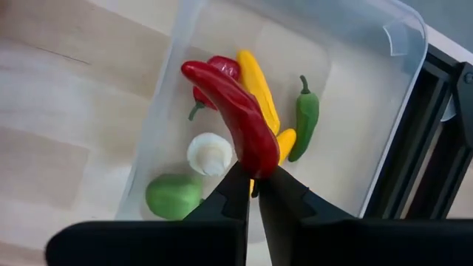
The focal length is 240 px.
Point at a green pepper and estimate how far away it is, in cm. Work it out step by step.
Pixel: (307, 100)
Opposite edges: (296, 118), (317, 121)
Apparent size = sqrt((317 - 296)^2 + (121 - 118)^2) = 21 px
Actual size: about 1.6 cm
Distance from the camera = focal length * actual size / apparent size = 240 * 1.6 / 21 = 18.3 cm
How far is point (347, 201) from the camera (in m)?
0.213
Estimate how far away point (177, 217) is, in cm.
15.2
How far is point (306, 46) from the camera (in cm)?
18.3
